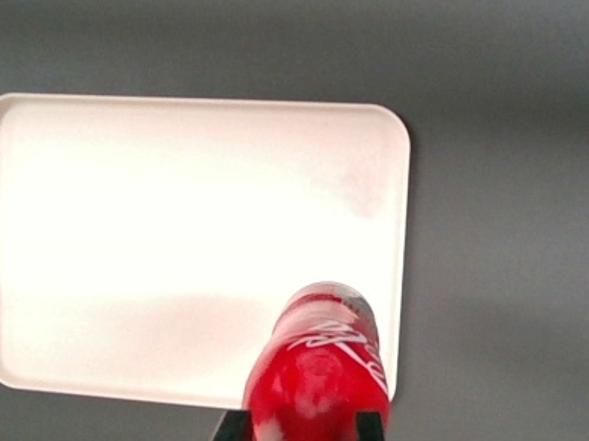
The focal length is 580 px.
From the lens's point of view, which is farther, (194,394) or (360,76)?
(194,394)

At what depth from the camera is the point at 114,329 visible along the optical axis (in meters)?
0.53

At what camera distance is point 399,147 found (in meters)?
0.48

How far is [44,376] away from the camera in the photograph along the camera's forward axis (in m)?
0.55

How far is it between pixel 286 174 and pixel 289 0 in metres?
0.14

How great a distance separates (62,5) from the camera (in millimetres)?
522

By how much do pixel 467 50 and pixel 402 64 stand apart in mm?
53

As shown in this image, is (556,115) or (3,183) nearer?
(556,115)

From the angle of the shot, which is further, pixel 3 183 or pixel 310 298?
pixel 3 183

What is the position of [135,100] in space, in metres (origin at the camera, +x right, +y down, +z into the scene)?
(-0.137, -0.103, 0.516)

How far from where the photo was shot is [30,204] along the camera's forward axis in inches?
21.19

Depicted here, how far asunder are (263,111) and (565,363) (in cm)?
33.2

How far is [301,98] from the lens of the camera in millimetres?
493

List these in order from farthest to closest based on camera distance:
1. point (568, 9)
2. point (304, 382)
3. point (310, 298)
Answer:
point (568, 9) > point (310, 298) > point (304, 382)

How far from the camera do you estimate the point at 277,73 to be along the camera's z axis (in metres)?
0.50

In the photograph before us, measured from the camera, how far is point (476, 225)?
0.48 meters

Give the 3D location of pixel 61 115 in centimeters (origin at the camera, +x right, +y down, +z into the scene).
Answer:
(-20.5, -9.2, 52.8)

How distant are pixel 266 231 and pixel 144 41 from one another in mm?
194

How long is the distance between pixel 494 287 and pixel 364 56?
221 millimetres

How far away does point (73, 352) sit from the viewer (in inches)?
21.28

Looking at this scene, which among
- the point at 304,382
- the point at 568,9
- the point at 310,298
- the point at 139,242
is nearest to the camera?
the point at 304,382

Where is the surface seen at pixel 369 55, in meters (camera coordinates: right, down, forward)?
(0.062, -0.136, 0.483)

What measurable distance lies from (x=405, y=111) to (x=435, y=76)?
0.121 feet
